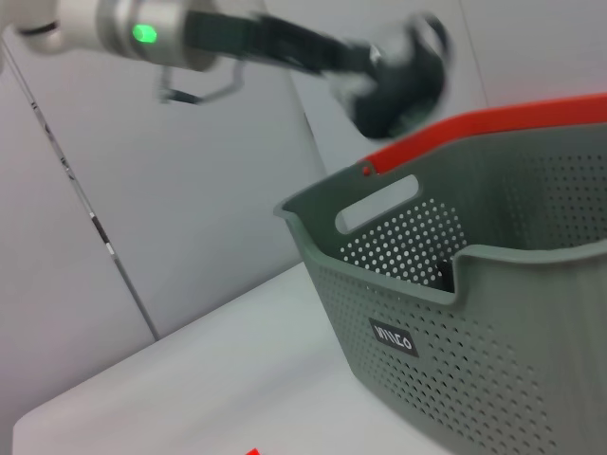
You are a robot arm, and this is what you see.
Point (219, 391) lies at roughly 27.0 in from the camera.
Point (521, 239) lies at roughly 25.2 in from the camera.
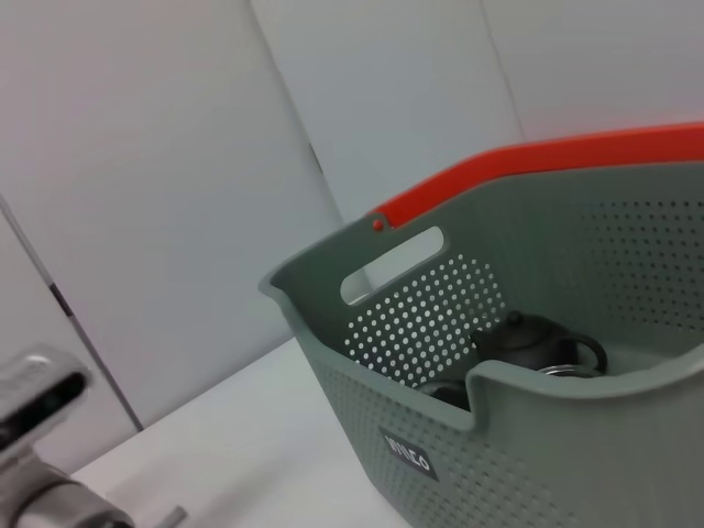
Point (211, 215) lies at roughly 34.8 in from the camera.
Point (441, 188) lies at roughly 23.6 in from the camera.
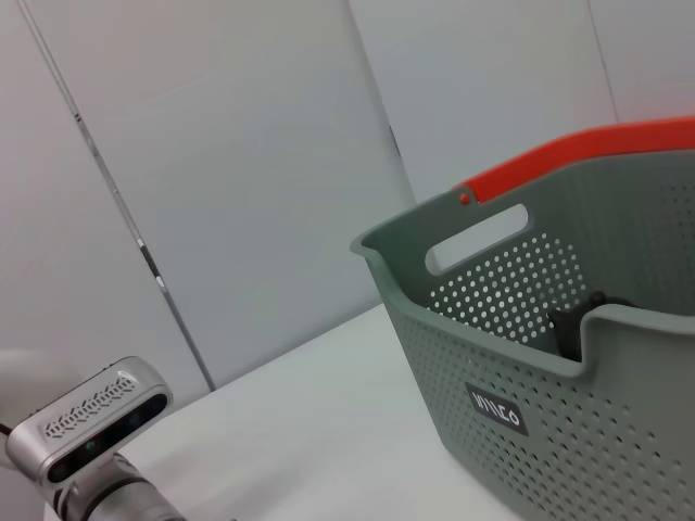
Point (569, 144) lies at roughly 23.5 in from the camera.
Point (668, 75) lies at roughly 20.7 in from the camera.
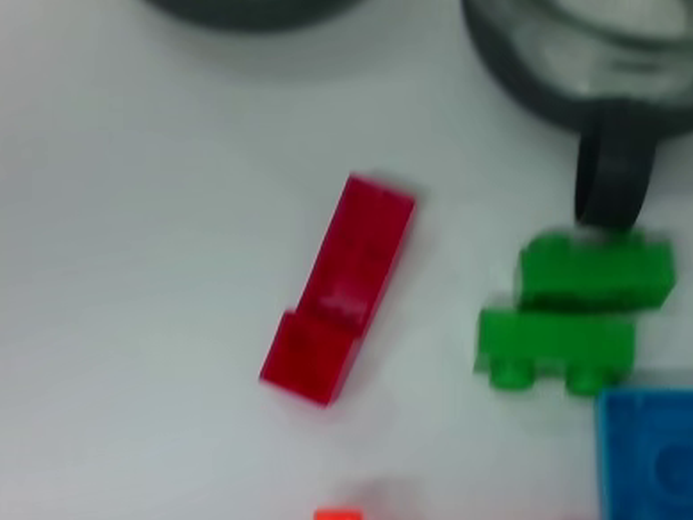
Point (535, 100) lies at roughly 9.6 in from the camera.
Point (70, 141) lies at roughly 10.3 in from the camera.
